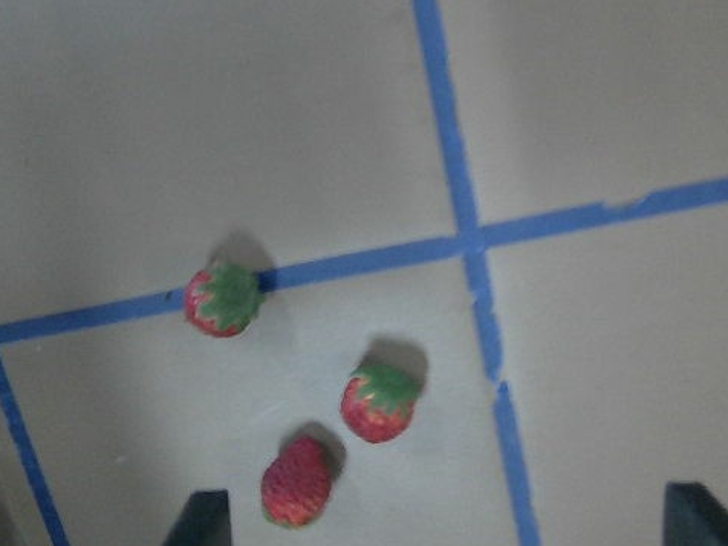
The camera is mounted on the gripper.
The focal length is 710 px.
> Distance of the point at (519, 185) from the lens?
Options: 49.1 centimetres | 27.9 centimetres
27.9 centimetres
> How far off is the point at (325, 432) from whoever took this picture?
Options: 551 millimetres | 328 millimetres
328 millimetres
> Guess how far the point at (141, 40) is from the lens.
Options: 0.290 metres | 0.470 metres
0.290 metres
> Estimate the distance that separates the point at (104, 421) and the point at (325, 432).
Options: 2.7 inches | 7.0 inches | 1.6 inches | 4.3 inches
4.3 inches
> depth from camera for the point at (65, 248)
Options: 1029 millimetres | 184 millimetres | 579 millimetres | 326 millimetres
326 millimetres
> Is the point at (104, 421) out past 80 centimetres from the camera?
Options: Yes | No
No
